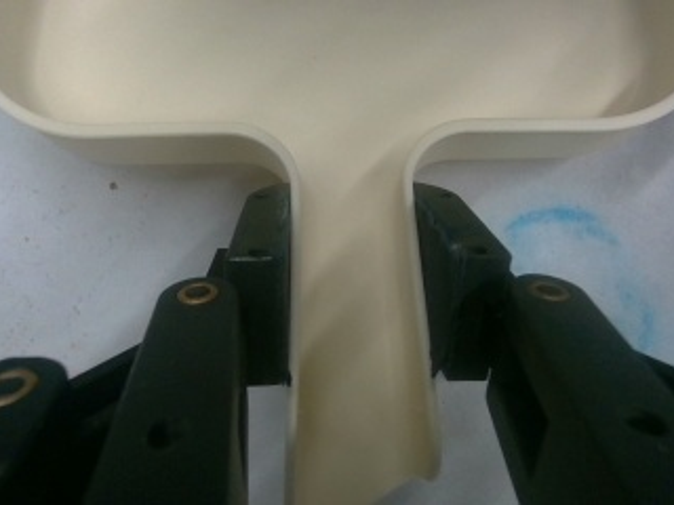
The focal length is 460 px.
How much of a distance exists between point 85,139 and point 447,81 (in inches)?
3.37

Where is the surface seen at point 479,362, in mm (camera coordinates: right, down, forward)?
(22, 17, 72)

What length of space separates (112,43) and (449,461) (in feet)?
0.447

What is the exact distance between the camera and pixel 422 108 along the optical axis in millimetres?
115

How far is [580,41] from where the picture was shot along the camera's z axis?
11.7 cm

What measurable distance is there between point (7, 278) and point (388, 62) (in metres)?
0.116

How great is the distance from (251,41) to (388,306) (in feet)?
0.262

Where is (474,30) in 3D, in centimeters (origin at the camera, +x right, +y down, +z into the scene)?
(3.6, -5.9, 12.1)

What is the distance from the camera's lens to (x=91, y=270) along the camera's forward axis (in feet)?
0.389

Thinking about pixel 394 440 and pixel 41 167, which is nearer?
pixel 394 440

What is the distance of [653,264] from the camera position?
12.3 cm

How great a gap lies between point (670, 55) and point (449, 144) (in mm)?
57

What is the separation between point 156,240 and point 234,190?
0.025m

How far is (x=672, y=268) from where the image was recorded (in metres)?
0.123

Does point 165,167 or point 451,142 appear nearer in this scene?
point 451,142

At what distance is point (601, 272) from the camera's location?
12.2 cm

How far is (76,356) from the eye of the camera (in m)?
0.115

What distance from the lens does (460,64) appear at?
0.118m

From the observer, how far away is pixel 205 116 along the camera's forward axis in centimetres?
11.2

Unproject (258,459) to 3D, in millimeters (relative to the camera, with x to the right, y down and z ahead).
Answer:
(-19, 50, 108)
